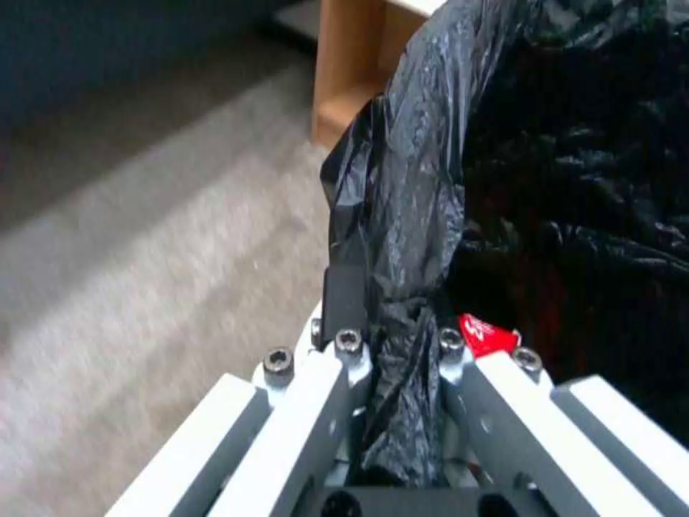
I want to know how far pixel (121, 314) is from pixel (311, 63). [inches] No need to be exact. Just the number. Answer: 31
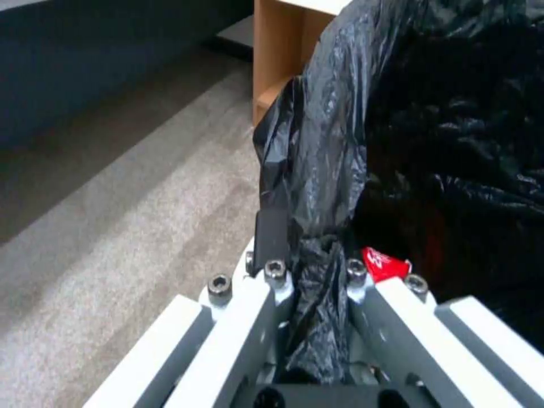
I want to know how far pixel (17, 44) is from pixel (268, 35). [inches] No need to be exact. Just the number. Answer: 21
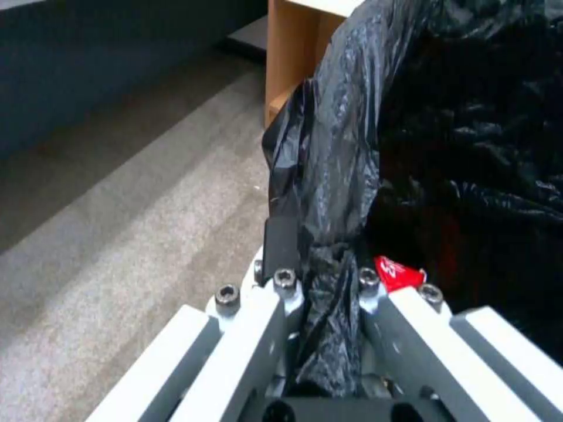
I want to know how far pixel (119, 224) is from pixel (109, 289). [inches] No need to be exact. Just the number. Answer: 5
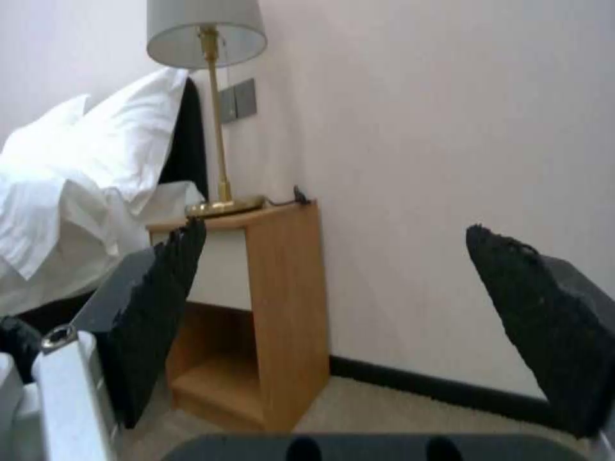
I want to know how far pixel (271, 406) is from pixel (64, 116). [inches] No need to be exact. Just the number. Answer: 55
